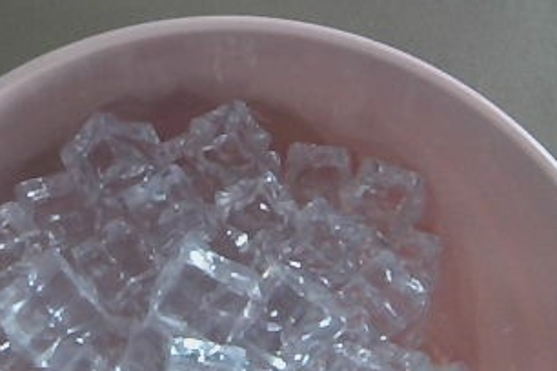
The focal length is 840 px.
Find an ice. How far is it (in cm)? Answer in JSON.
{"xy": [208, 299], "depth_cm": 24.0}
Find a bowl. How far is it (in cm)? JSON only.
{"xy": [541, 308], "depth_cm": 22.0}
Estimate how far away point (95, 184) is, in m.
0.245
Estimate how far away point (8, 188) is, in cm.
24.3
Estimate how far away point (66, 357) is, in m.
0.237
